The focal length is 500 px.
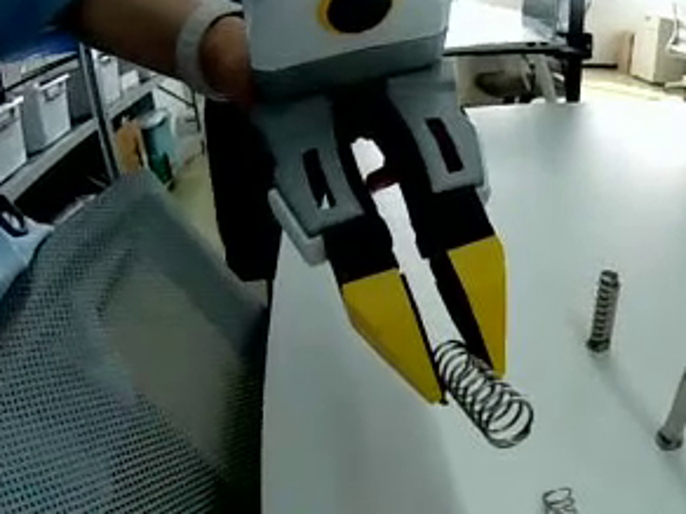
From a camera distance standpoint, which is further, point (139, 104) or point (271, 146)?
point (139, 104)

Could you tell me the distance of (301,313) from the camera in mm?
393

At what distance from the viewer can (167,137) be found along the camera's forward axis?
113.20 inches

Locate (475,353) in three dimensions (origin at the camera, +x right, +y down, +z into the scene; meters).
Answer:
(0.046, 0.034, 0.168)

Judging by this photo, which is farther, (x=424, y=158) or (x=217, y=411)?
(x=217, y=411)

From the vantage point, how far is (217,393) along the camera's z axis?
0.335 m

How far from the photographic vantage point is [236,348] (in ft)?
1.241

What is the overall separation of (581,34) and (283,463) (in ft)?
3.205

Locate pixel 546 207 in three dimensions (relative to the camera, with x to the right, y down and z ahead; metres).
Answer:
(0.205, -0.053, 0.479)

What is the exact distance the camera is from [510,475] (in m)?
0.235

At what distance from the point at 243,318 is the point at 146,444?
6.05 inches

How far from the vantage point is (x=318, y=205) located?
180 millimetres

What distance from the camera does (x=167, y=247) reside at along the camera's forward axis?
0.359m

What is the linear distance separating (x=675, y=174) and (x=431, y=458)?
492mm

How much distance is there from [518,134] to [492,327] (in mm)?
584

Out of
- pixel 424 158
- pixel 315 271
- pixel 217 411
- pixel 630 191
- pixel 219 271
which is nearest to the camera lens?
pixel 424 158

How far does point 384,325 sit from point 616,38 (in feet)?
16.610

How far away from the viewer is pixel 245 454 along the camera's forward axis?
0.316 meters

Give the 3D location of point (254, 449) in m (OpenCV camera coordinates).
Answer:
(-0.067, 0.128, 0.325)

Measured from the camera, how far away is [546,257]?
0.402 meters

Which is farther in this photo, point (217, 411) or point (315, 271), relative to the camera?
point (315, 271)

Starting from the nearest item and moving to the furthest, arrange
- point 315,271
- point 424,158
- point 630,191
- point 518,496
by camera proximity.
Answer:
point 424,158
point 518,496
point 315,271
point 630,191

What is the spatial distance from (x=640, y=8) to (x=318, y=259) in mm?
5087
